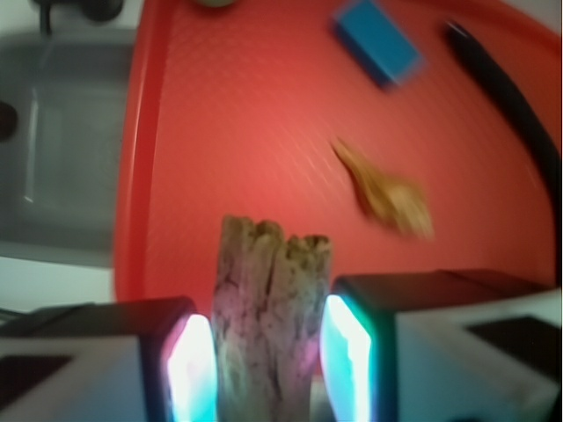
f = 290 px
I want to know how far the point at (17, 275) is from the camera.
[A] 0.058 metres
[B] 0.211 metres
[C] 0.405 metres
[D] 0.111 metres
B
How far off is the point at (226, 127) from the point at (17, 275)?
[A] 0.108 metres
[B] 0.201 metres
B
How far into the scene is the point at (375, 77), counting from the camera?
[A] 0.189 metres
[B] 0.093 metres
A
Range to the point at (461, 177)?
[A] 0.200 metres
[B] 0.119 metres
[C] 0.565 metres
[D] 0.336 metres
A
